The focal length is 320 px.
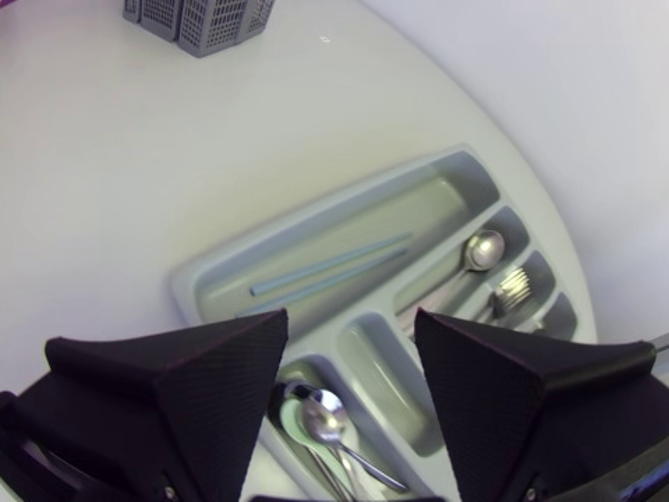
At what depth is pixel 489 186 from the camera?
1.127ft

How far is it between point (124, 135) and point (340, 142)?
0.241 metres

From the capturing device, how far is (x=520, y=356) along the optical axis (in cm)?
5.7

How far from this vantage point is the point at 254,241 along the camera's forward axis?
0.218 meters

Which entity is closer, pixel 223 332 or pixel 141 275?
pixel 223 332

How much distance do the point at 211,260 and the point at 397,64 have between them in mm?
503

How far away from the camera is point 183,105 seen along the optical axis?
29.2cm

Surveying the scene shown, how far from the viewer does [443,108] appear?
19.35 inches

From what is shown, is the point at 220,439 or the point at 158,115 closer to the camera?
the point at 220,439

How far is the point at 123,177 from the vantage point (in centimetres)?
23.5

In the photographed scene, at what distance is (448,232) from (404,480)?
267mm

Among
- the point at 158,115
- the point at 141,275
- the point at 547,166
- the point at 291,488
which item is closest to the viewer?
the point at 291,488

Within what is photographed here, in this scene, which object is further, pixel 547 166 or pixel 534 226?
pixel 547 166

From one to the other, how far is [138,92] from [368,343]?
0.355 m

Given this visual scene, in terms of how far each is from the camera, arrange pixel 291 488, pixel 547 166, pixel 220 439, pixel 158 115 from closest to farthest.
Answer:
pixel 220 439 → pixel 291 488 → pixel 158 115 → pixel 547 166

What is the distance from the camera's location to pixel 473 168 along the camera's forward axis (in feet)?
1.159

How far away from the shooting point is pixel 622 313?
1.669 feet

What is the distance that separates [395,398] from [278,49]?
46.6 cm

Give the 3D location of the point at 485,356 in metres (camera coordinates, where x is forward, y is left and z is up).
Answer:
(0.066, -0.035, -0.025)

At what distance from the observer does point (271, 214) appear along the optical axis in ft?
0.915

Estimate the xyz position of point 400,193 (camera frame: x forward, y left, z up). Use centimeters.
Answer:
(34.0, -7.3, 6.4)

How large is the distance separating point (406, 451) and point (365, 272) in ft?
0.523

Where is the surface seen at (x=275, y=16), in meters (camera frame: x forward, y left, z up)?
(0.443, 0.113, 0.413)
